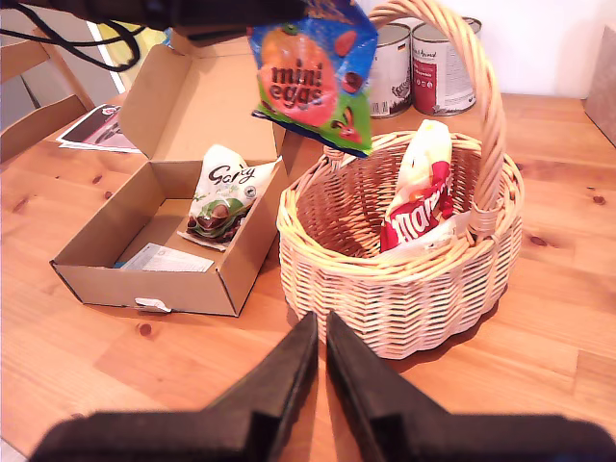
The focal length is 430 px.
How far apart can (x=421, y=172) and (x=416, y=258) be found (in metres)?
0.125

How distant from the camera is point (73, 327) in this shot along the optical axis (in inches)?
18.69

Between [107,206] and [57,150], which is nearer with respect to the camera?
[107,206]

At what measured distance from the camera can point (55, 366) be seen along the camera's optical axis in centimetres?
43.7

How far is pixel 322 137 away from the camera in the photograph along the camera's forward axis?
32.4 centimetres

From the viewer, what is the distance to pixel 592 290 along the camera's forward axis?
0.398m

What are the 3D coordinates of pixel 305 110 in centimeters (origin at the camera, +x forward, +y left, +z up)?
(31.2, 0.6, 8.8)

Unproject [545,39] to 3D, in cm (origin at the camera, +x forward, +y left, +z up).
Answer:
(64.4, -34.0, 28.5)

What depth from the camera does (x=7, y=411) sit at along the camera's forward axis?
0.406 m

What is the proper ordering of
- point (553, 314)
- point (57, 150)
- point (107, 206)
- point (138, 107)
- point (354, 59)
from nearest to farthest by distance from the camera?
point (354, 59) → point (553, 314) → point (107, 206) → point (138, 107) → point (57, 150)

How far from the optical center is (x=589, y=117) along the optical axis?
2.017 ft

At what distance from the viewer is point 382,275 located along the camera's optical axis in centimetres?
29.3

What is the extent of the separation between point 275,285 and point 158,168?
259mm

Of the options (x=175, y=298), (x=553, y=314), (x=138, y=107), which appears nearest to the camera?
(x=553, y=314)

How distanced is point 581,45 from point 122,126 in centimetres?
64.5

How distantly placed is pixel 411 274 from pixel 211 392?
21.3cm

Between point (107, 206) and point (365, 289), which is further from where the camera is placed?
point (107, 206)

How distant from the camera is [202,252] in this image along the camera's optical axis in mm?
528

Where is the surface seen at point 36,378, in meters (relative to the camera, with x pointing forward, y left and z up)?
(0.430, 0.274, -0.143)

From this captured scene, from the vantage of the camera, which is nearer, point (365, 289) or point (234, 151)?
point (365, 289)

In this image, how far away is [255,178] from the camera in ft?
1.696

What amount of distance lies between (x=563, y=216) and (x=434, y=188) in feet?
0.607

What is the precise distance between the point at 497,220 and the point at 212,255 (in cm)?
33.0
